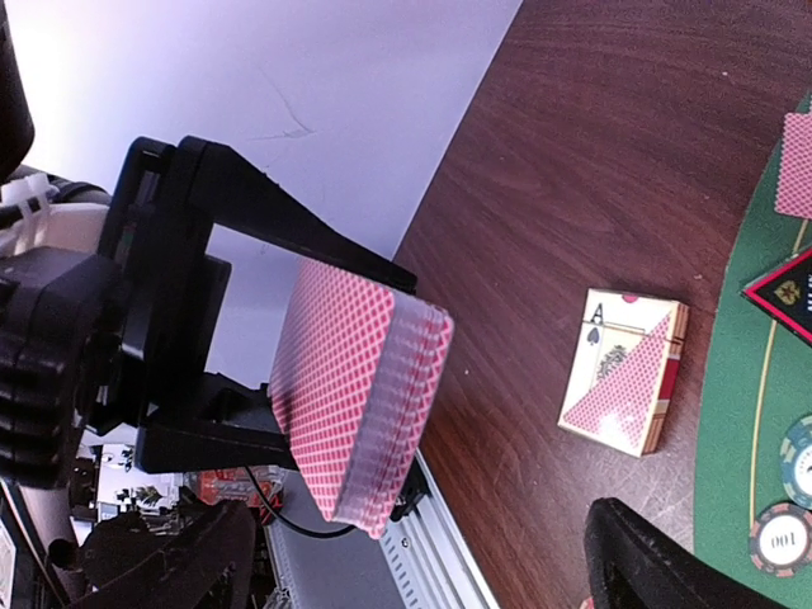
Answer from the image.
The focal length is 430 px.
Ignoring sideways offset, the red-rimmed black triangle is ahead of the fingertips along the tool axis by 3 inches.
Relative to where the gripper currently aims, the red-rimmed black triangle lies 7 inches right and 1 inch up.
